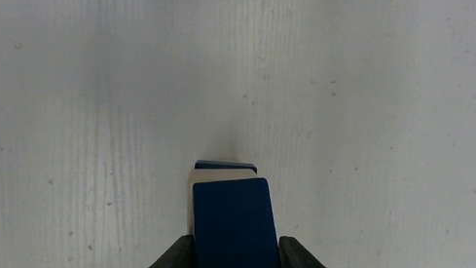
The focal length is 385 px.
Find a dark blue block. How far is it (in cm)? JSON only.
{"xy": [233, 236], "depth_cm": 13.6}
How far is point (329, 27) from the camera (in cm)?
24.7
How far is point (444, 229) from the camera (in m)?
0.274
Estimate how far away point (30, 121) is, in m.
0.242
